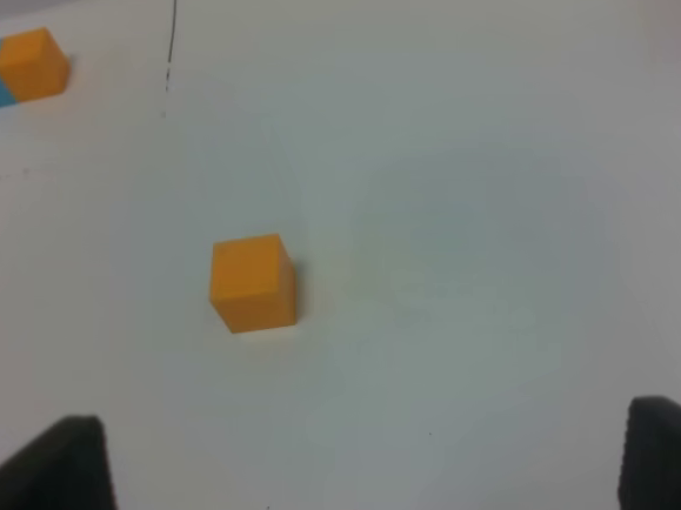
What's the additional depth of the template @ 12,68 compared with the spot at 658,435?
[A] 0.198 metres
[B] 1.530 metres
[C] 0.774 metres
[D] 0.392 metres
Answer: [D]
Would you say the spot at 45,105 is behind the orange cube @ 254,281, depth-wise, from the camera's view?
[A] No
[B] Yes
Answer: [B]
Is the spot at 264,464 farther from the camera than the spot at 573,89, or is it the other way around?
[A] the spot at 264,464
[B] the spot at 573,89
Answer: [B]
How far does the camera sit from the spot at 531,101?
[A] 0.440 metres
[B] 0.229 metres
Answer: [A]
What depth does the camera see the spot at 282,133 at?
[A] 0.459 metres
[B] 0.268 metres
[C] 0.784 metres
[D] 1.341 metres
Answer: [A]
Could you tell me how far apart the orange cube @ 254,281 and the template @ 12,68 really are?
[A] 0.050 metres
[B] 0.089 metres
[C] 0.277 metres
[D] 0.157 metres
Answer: [C]
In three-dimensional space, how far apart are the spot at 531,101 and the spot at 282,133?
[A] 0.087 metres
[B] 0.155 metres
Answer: [B]
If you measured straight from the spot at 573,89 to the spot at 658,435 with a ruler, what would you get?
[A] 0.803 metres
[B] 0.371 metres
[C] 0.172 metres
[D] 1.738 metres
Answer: [B]
